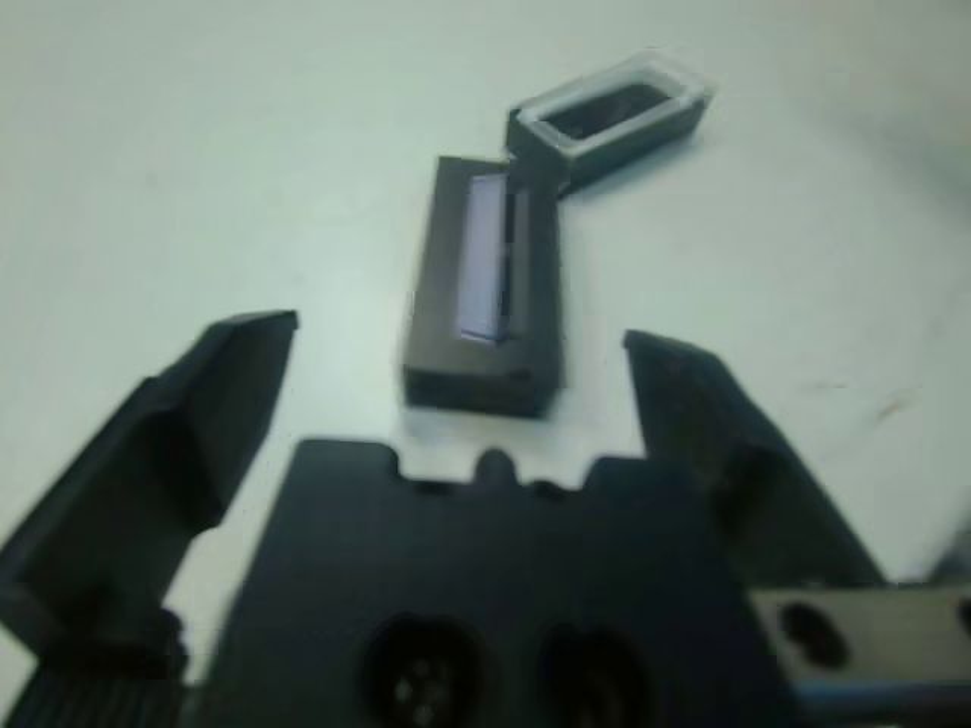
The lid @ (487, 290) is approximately 0.050 m in width.
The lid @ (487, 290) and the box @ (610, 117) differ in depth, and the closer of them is the lid.
